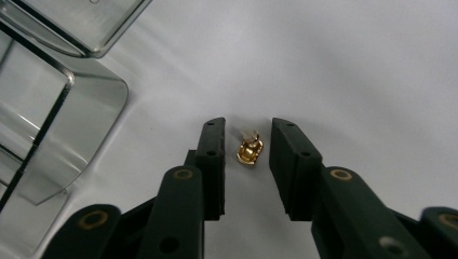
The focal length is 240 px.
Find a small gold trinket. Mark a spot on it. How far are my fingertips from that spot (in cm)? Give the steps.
Where the fingertips would meet: pixel (247, 147), depth ~ 11.2 cm
Small gold trinket: pixel (252, 145), depth ~ 10.8 cm
Forward = object depth - fingertip depth = 10.8 - 11.2 = -0.4 cm
Right of the fingertips ~ 0.2 cm
Down from the fingertips ~ -0.1 cm
Total distance = sqrt(forward**2 + right**2 + down**2) = sqrt((-0.4)**2 + 0.2**2 + (-0.1)**2) = 0.5 cm
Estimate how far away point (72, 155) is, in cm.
11.7
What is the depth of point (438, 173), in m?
0.11
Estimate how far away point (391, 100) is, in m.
0.11
